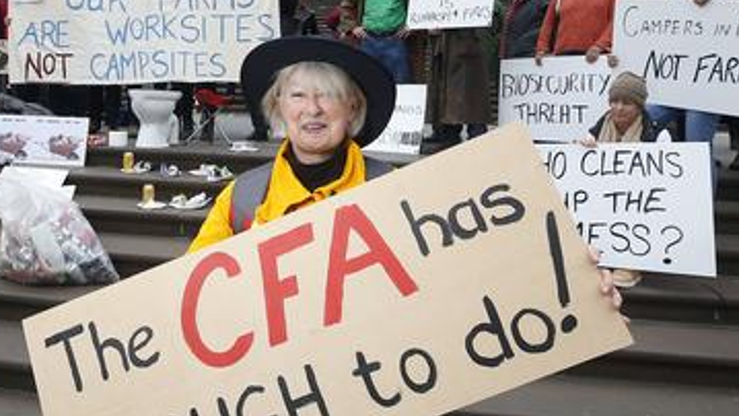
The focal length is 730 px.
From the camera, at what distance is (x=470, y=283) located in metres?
1.84

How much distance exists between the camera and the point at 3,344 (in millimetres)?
4050

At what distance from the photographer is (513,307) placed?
1.83 meters

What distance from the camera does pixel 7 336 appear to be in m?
4.17

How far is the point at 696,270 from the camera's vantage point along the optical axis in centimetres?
455

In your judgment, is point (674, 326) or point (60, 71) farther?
point (60, 71)

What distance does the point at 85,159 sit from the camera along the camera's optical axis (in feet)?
21.6

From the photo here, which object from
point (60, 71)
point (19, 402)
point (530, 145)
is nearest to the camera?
point (530, 145)

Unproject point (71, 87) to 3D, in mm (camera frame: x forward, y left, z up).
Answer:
(7935, 3384, 1363)

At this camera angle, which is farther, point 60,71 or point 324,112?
point 60,71

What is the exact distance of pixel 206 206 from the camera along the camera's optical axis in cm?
559

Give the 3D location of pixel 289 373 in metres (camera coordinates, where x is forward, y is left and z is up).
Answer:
(1.79, 0.20, -0.40)

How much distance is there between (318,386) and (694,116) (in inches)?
195

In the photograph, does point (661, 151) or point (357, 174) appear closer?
point (357, 174)

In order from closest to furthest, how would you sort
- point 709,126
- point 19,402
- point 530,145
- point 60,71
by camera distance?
point 530,145 < point 19,402 < point 709,126 < point 60,71

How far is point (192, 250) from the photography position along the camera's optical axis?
1.96m

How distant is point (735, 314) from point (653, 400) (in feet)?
3.55

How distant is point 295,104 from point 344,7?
577cm

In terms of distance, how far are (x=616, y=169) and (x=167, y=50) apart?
433cm

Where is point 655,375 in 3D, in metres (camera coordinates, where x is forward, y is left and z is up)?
(4.17, -1.49, -0.88)

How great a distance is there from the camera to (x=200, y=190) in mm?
5874

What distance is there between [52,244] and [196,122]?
3.90 m

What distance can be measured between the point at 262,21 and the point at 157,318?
5523 millimetres
